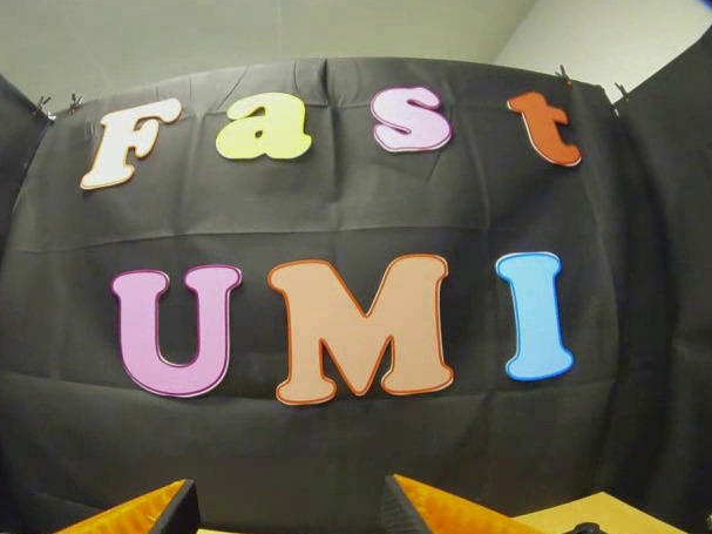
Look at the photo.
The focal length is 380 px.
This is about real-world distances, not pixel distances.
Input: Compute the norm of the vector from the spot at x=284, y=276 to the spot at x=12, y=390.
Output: 740mm
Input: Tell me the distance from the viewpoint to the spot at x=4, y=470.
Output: 453mm
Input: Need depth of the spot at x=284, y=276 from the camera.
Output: 668mm
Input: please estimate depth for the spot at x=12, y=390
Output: 542mm
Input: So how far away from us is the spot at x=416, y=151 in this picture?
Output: 771mm
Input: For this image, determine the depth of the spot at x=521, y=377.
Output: 614mm
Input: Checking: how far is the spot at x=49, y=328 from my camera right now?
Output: 625mm
